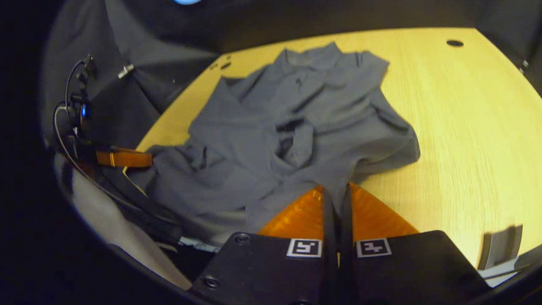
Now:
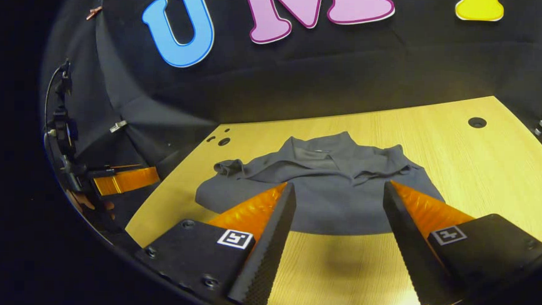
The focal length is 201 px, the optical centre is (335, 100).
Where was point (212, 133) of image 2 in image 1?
[214, 62]
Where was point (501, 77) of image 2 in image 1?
[480, 13]
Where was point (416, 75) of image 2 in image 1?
[396, 0]
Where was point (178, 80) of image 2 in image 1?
[186, 16]
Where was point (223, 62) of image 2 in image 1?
out of view
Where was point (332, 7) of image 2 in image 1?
out of view
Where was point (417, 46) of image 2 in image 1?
out of view
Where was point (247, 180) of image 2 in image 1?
[246, 88]
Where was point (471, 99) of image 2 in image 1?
[453, 28]
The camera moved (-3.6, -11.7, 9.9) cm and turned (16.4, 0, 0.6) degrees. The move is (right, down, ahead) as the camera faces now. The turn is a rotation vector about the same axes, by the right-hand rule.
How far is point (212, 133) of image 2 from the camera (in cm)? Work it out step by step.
In image 1: (214, 62)
Lens distortion: too large to triangulate
Depth: about 75.2 cm
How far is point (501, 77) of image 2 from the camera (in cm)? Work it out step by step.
In image 1: (480, 13)
Lens distortion: too large to triangulate
Depth: about 51.1 cm
